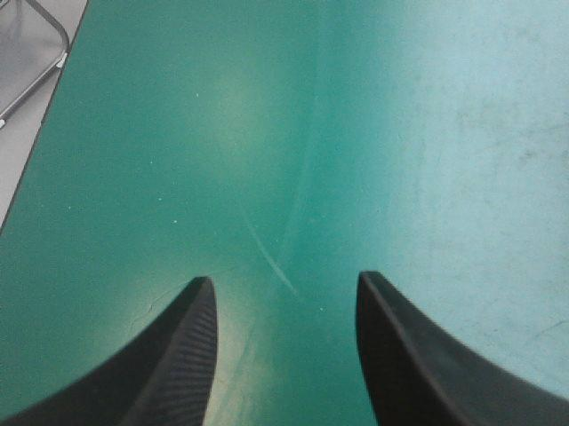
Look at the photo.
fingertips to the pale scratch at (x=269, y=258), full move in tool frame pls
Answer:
Left 0.7 cm, down 5.7 cm, forward 12.7 cm.
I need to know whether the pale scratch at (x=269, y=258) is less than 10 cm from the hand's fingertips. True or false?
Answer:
False.
